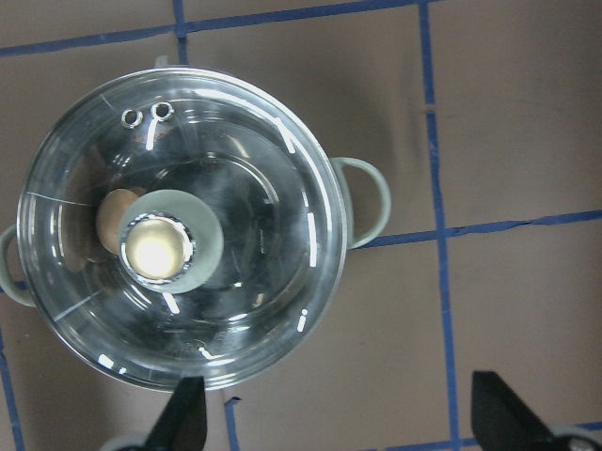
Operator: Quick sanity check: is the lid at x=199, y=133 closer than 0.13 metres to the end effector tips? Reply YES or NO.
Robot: NO
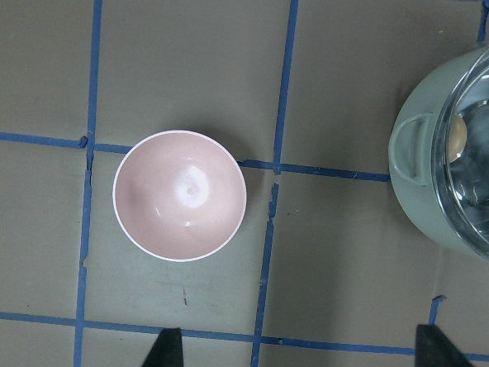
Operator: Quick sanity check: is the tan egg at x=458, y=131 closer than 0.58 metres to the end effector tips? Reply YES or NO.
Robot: YES
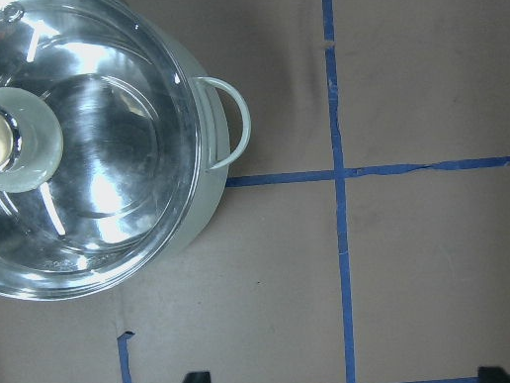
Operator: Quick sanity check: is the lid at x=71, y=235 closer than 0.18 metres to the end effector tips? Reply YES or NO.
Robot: NO
